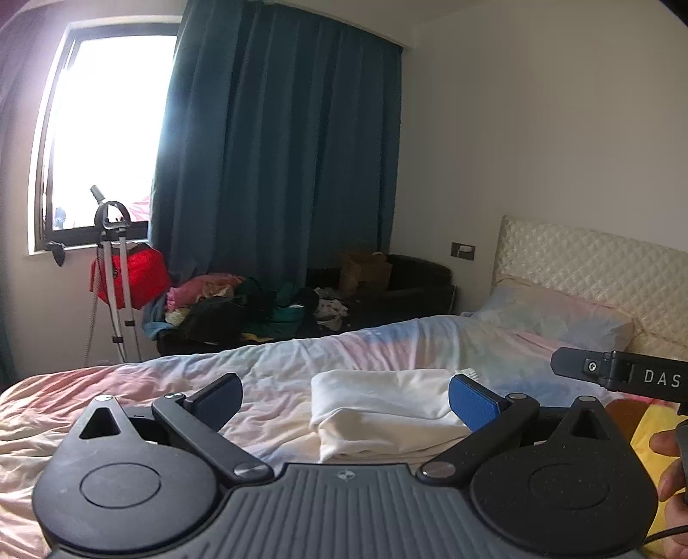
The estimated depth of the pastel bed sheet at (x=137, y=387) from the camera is 61 cm.
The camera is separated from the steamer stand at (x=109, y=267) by 102 cm.
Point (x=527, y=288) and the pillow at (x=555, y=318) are 23 cm apart.
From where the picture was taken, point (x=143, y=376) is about 65 cm away.
